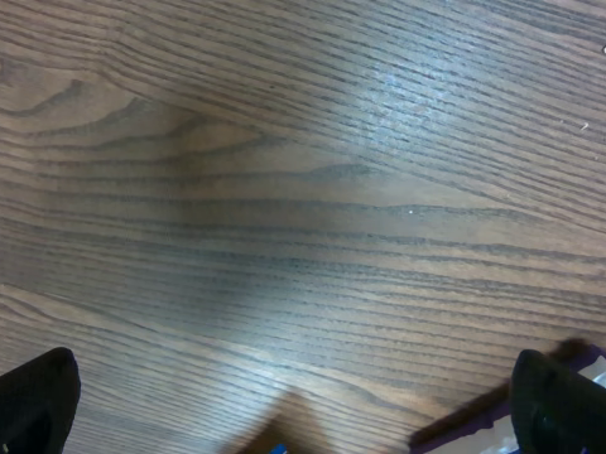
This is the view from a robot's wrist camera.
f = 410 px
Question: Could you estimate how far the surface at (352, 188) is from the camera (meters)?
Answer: approx. 0.209 m

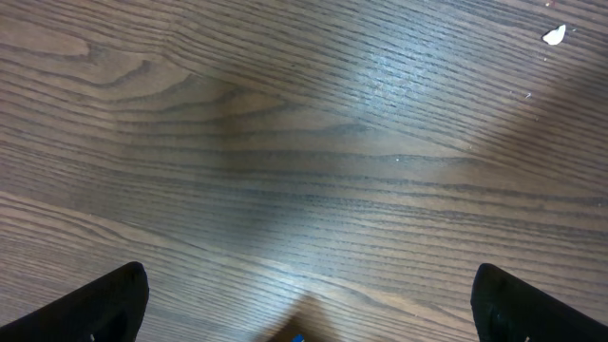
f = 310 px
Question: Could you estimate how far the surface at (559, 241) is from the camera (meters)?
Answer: approx. 0.225 m

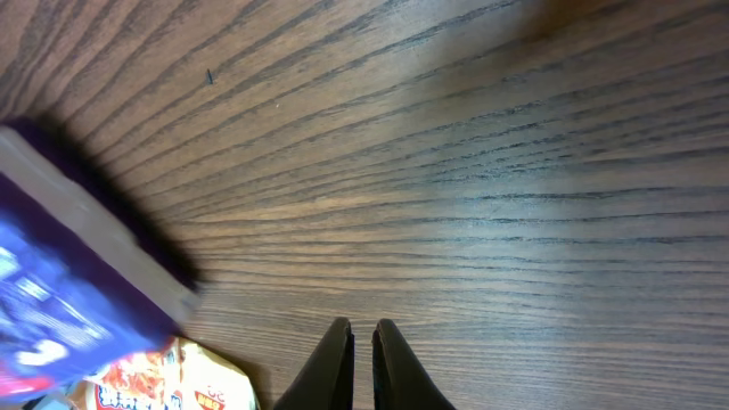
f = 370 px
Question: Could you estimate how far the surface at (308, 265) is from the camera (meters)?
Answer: approx. 0.178 m

